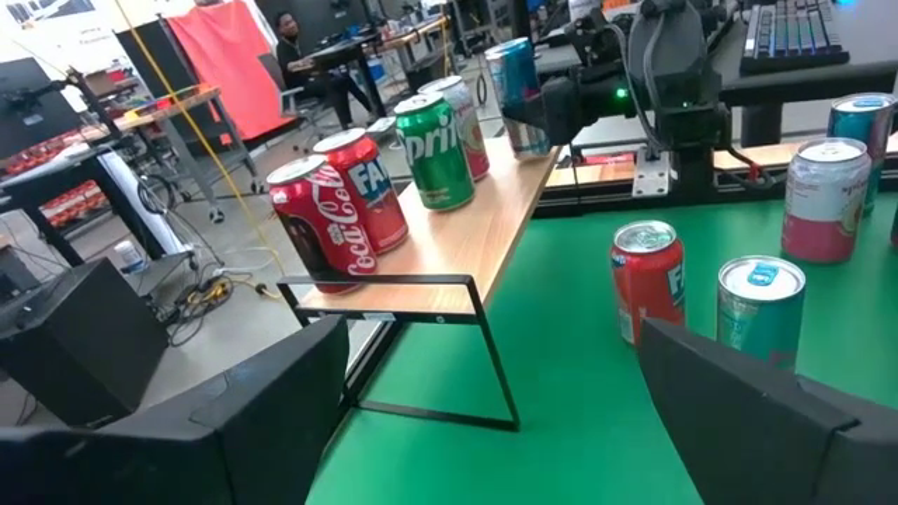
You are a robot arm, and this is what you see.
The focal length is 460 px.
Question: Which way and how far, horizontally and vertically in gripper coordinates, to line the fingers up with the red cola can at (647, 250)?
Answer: 16.1 cm right, 7.6 cm down.

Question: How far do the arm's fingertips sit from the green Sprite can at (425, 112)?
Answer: About 39.1 cm.

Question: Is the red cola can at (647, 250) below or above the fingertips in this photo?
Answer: Above.

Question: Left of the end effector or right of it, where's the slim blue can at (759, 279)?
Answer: Right.

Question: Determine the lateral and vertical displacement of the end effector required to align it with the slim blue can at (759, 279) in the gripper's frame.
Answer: 20.6 cm right, 6.9 cm down.

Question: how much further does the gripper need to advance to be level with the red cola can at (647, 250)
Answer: About 28.3 cm.

